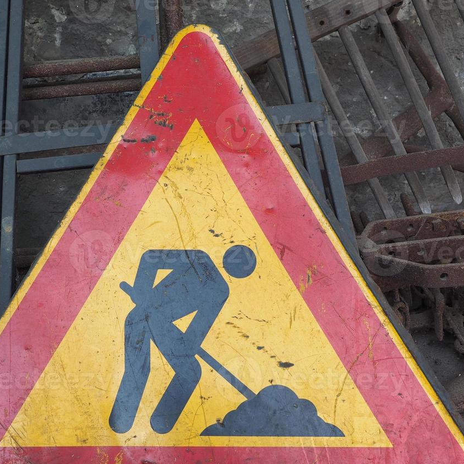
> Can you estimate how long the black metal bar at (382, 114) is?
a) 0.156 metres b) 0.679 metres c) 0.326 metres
c) 0.326 metres
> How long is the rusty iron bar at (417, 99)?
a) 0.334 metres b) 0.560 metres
a) 0.334 metres
